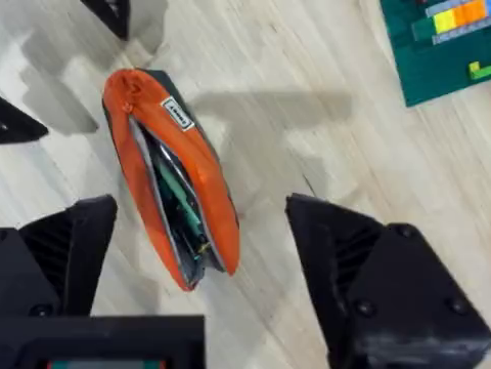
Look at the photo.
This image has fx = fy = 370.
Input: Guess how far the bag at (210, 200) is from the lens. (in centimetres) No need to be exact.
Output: 34 cm.
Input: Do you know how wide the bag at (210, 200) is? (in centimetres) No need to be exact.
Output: 9 cm.
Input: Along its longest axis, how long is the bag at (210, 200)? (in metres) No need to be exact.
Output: 0.22 m.
